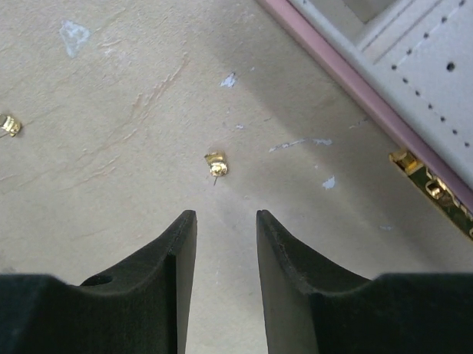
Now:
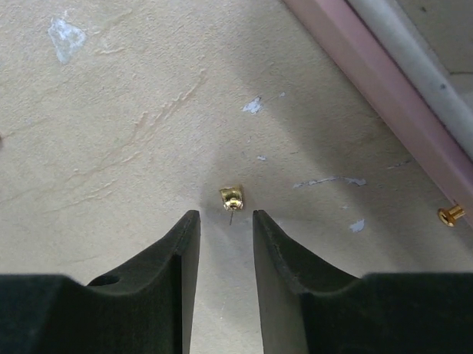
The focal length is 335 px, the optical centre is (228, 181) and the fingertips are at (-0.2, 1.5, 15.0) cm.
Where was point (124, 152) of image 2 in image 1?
[124, 130]
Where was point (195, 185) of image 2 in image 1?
[185, 155]
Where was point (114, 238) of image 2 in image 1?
[118, 211]
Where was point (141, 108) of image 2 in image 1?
[137, 90]
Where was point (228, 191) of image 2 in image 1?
[213, 158]
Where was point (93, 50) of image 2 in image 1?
[95, 44]
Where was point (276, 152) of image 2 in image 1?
[252, 120]
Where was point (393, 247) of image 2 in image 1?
[363, 202]
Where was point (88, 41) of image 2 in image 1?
[92, 37]
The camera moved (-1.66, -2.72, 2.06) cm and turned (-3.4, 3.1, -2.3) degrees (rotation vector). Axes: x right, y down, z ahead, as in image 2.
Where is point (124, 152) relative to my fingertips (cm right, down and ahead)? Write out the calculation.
Same point in image 1: (124, 130)
Lens distortion: small
With the camera's turn undone = (124, 130) rotated by (3.4, -3.1, 2.3) degrees = (105, 104)
Shift in y = 104 - 152 = -48 px
Pixels from centre = 104 - 181 = -77 px
Depth = (focal length · move down - pixels from centre · move ahead) / shift = (335 · (-2.72) - (-77) · 2.06) / (-48) = (-911.2 - (-158.62)) / (-48) = -752.58 / (-48) = 15.7 cm
Right of the camera = (x - centre x) · depth / focal length = (124 - 228) · 15.7 / 335 = -4.9 cm
Down from the camera = (y - centre y) · depth / focal length = (152 - 181) · 15.7 / 335 = -1.4 cm
Offset = (right, down, depth) - fingertips = (-4.9, -1.4, 15.7) - (-0.2, 1.5, 15.0) = (-4.7, -2.9, 0.7) cm
Would the fingertips close on that exact spot? no
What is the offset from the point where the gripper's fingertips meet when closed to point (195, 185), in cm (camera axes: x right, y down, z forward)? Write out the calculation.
Same point in image 1: (185, 155)
Lens distortion: small
With the camera's turn undone = (185, 155) rotated by (3.4, -3.1, 2.3) degrees = (168, 132)
Shift in y = 132 - 185 = -53 px
Pixels from centre = 132 - 181 = -49 px
Depth = (focal length · move down - pixels from centre · move ahead) / shift = (335 · (-2.72) - (-49) · 2.06) / (-53) = (-911.2 - (-100.94)) / (-53) = -810.26 / (-53) = 15.3 cm
Right of the camera = (x - centre x) · depth / focal length = (195 - 228) · 15.3 / 335 = -1.5 cm
Down from the camera = (y - centre y) · depth / focal length = (185 - 181) · 15.3 / 335 = 0.2 cm
Offset = (right, down, depth) - fingertips = (-1.5, 0.2, 15.3) - (-0.2, 1.5, 15.0) = (-1.3, -1.3, 0.3) cm
Would the fingertips close on that exact spot? maybe
